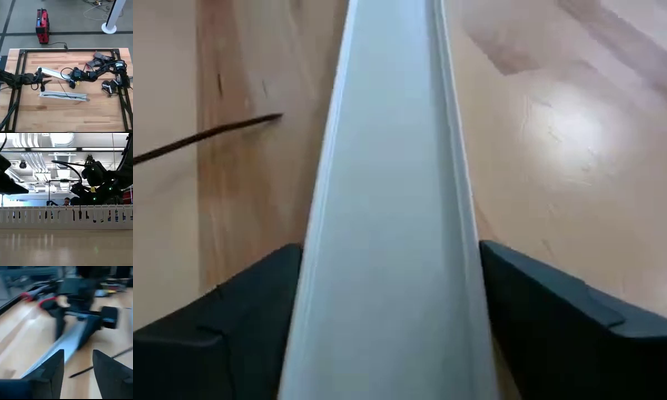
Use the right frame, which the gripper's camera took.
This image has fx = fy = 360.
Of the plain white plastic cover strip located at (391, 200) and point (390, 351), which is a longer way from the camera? plain white plastic cover strip located at (391, 200)
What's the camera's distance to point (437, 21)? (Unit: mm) 176
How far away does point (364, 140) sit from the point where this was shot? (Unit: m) 0.133
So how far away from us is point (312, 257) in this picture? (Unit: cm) 10.4
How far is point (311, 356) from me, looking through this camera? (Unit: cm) 9.1
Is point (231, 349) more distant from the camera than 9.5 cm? No
